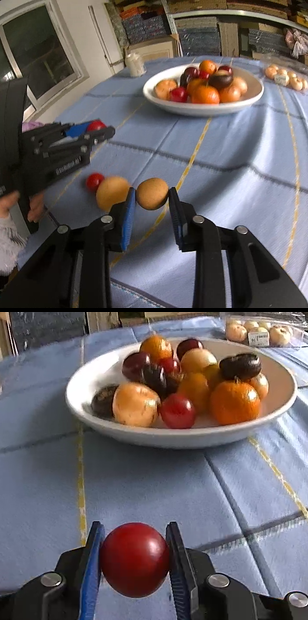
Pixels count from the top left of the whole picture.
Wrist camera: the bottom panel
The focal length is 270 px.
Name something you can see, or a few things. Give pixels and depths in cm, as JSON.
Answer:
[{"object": "bowl", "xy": [221, 435], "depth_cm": 19.5}, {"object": "red fruit", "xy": [134, 559], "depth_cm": 9.9}, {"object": "cloth", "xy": [3, 487], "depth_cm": 21.7}]

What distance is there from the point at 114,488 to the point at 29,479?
0.082 m

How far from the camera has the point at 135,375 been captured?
31.1 cm

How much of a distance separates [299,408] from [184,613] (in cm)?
27.6

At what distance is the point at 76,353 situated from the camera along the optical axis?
48.1 cm

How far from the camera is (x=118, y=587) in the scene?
101 mm

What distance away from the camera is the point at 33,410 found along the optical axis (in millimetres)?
321

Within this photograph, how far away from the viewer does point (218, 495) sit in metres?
0.194

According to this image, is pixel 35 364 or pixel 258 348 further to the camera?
pixel 35 364

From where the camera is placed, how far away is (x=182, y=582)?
83 millimetres

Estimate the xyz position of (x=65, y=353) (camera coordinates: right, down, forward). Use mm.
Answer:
(-179, -231, 492)

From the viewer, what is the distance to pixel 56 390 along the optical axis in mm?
361

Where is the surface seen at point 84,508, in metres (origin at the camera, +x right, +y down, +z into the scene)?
(-0.052, 0.033, 0.195)

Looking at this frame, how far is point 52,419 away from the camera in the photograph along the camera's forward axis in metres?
0.297

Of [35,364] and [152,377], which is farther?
[35,364]

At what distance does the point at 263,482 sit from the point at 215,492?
0.041m

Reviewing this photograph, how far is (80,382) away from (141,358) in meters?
0.079

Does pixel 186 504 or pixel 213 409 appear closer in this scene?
pixel 186 504
